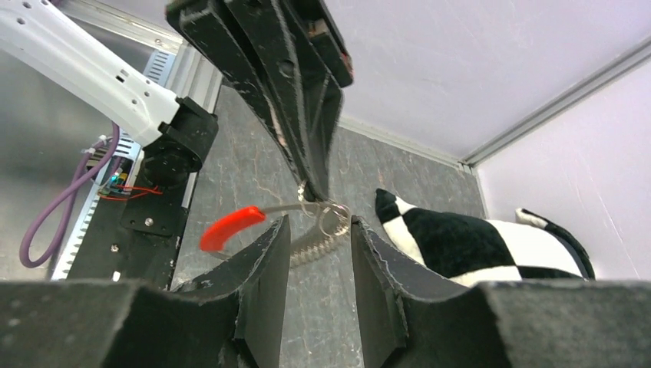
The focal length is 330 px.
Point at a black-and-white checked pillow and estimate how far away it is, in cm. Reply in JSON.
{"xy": [473, 249], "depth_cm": 55.5}
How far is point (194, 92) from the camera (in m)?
0.61
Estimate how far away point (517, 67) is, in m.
0.70
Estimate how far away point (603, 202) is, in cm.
65.7
